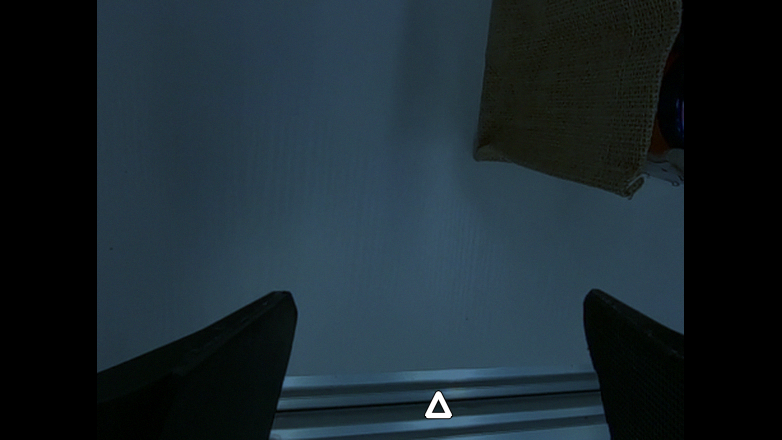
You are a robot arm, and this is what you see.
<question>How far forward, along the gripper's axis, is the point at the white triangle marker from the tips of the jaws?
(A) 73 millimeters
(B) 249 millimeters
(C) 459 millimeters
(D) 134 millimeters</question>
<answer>A</answer>
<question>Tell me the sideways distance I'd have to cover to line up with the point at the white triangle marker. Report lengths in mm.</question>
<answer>4 millimeters to the right</answer>
